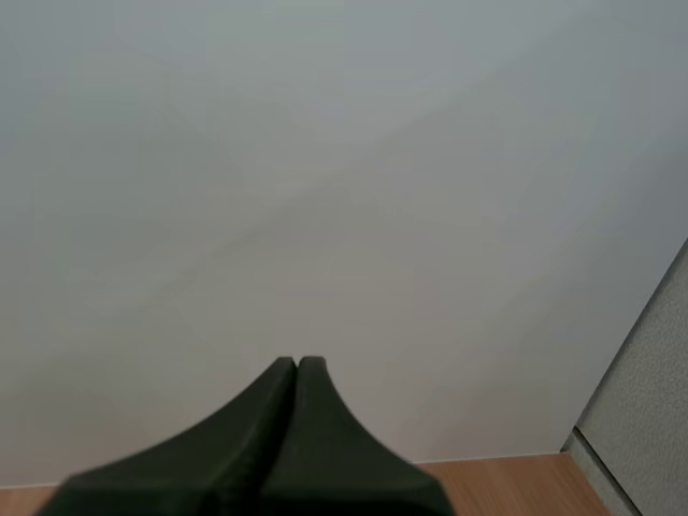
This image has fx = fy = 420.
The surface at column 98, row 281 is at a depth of 0.34 meters.
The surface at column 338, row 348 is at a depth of 0.41 meters.
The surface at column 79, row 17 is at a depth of 0.25 meters.
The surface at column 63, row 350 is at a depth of 0.37 meters.
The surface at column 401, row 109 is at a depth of 0.30 meters.
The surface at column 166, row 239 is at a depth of 0.33 meters.
